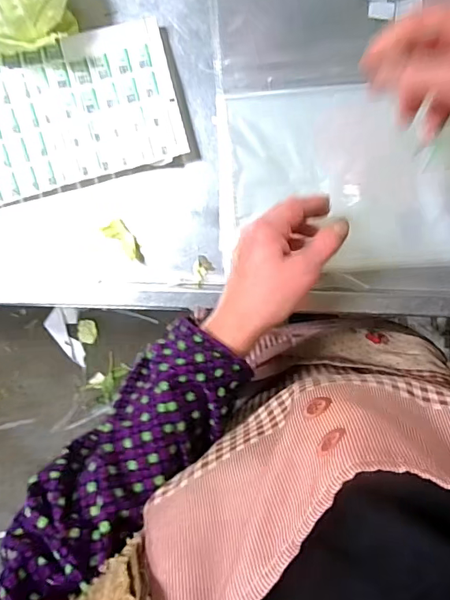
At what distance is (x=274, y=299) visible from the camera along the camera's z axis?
1.079 ft

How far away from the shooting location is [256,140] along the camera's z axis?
17.10 inches

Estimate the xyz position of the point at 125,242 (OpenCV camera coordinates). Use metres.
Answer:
(-0.100, -0.061, 0.467)

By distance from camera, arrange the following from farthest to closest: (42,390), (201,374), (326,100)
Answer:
(42,390), (326,100), (201,374)

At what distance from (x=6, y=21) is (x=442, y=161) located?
403 mm

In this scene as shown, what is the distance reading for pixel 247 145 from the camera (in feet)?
1.431

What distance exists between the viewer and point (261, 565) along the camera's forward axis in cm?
18.6

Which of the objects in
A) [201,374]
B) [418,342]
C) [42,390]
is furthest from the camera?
[42,390]

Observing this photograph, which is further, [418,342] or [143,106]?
[418,342]

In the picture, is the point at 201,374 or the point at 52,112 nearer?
the point at 201,374

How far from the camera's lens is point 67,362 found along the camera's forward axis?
1.265 m

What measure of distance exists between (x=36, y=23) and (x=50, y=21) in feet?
0.041

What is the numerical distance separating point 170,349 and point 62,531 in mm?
130

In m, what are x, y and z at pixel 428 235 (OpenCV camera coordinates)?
(0.206, -0.066, 0.430)

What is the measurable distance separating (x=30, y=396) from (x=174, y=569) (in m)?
1.189

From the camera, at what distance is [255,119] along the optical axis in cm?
43.2

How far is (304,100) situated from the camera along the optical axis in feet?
1.399

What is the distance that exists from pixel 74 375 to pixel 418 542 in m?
1.185

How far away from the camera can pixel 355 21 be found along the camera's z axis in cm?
41.7

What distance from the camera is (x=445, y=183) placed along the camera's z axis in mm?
415

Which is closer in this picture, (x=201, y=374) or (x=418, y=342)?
(x=201, y=374)

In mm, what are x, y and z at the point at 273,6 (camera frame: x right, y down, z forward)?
(49, -293, 427)

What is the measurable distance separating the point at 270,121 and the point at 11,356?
3.587 feet
